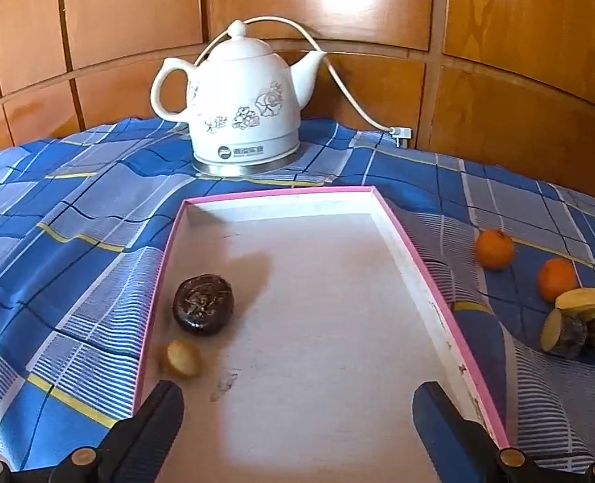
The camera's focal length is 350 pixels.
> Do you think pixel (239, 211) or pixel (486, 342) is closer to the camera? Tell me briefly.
Pixel (486, 342) is closer.
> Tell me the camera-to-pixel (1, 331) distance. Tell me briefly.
Estimated at 202 mm.
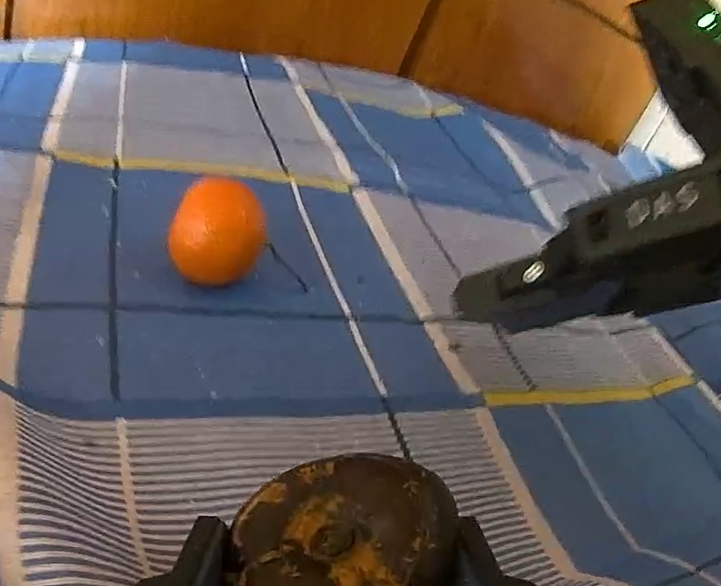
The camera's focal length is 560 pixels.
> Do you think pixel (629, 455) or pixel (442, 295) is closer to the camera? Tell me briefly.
Pixel (629, 455) is closer.
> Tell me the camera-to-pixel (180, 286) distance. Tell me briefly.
Estimated at 212 mm.
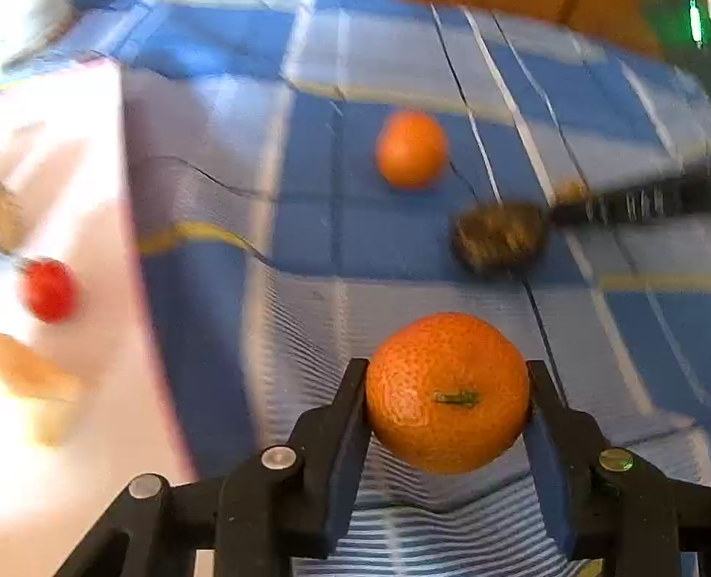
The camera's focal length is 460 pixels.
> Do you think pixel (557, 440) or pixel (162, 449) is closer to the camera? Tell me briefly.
Pixel (557, 440) is closer.
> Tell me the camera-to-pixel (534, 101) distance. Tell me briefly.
Estimated at 333 mm.
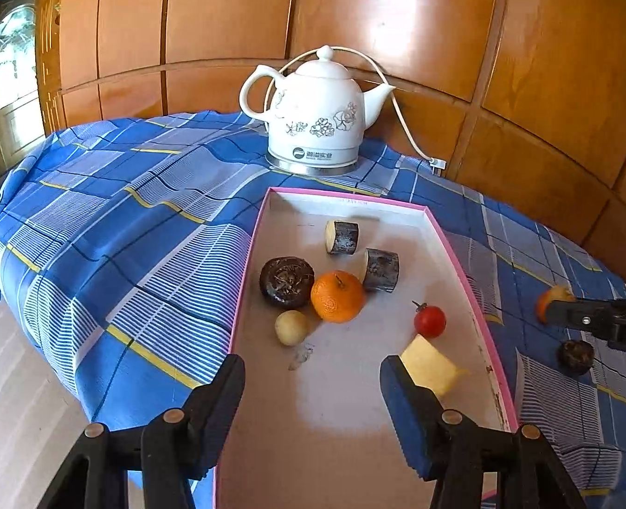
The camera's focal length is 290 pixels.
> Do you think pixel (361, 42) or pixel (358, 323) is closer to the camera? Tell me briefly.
Pixel (358, 323) is closer.
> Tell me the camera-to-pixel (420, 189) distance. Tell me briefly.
Estimated at 413 mm.
